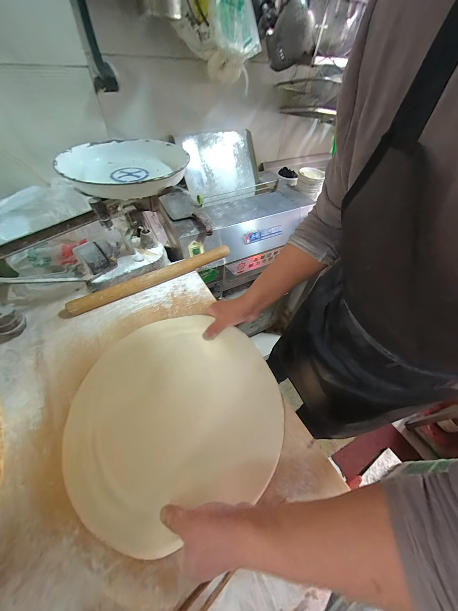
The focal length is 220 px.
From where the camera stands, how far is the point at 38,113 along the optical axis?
0.478 m

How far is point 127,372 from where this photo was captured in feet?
1.471

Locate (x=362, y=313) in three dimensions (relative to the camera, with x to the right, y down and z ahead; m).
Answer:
(0.214, 0.013, 0.349)

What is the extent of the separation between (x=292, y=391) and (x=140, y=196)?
1243 mm

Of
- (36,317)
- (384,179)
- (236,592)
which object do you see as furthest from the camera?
(36,317)

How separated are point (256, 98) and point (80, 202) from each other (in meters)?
0.843

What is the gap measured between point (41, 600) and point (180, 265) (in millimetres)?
589

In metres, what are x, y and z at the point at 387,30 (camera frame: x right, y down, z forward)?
(0.125, -0.217, 0.172)

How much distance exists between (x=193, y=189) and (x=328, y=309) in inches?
28.85

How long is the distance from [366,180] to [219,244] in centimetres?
57.0

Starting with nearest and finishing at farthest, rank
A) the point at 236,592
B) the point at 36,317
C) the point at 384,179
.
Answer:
the point at 384,179
the point at 236,592
the point at 36,317

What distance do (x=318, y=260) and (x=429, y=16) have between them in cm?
28.7

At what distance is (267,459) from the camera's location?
369mm

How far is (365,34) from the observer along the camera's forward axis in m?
0.190

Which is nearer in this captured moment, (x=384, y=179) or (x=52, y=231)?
(x=384, y=179)

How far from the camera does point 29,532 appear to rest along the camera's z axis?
30.2 cm

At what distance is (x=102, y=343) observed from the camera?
0.483 meters

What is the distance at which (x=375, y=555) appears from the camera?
189 millimetres

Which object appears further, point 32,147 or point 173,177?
point 32,147

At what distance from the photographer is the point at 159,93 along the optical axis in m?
0.688

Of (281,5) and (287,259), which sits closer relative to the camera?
(287,259)

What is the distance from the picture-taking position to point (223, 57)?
0.625 meters

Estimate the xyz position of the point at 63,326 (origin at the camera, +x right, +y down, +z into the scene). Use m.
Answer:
(-0.379, 0.048, 0.496)
